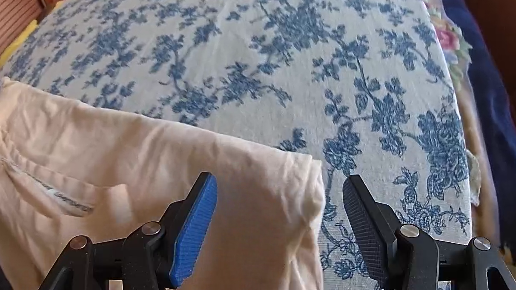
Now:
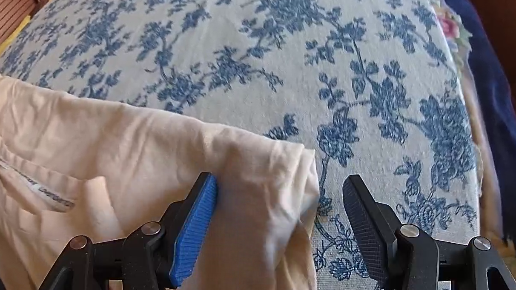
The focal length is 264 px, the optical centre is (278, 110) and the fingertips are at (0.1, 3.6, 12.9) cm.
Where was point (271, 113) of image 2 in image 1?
[281, 127]
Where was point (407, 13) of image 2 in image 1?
[408, 31]
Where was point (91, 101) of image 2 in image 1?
[106, 111]
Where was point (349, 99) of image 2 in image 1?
[352, 114]
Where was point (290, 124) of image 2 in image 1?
[299, 138]
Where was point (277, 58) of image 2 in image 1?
[285, 74]
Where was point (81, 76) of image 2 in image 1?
[94, 85]
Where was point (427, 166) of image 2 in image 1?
[424, 176]
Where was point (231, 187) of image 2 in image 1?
[245, 193]
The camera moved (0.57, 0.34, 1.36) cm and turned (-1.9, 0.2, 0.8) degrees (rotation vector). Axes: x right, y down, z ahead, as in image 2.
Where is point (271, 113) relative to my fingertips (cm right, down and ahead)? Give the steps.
In image 1: (281, 127)
Lens distortion: small
Corrected for the turn = (281, 127) rotated by (1.9, -0.2, -0.8) degrees = (280, 118)
Disparity in x = 280 - 271 = 9 px, too small to triangulate
Depth by eye ≈ 16.4 cm
Right of the camera = (x - centre x) · depth / focal length = (271 - 278) · 16.4 / 264 = -0.4 cm
Down from the camera = (y - centre y) · depth / focal length = (113 - 110) · 16.4 / 264 = 0.2 cm
Offset = (right, down, depth) - fingertips = (-0.4, 0.2, 16.4) - (0.1, 3.6, 12.9) = (-0.5, -3.4, 3.5) cm
Between the fingers? no
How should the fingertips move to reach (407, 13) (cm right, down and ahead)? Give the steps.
In image 1: (408, 31)
Lens distortion: too large to triangulate
Depth by eye ≈ 22.7 cm
Right of the camera ≈ 12.8 cm
Down from the camera ≈ -9.6 cm
Offset = (right, down, depth) - fingertips = (12.8, -9.6, 22.7) - (0.1, 3.6, 12.9) = (12.7, -13.2, 9.8) cm
Between the fingers? no
